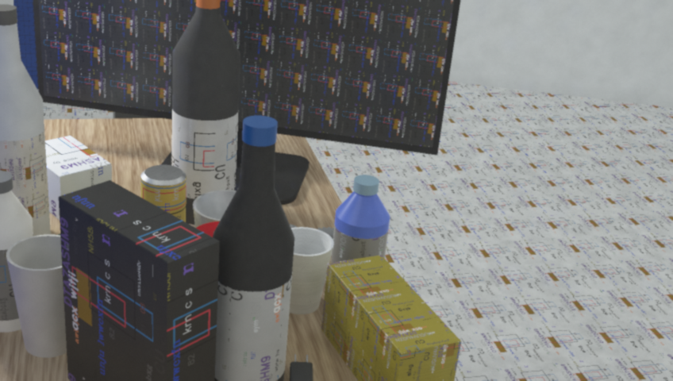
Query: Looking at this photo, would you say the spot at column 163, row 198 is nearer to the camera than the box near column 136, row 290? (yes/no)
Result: No
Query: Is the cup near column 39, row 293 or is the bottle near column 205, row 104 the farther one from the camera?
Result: bottle
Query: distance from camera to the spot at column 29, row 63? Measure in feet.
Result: 12.7
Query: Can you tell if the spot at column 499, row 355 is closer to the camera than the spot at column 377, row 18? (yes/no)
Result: No
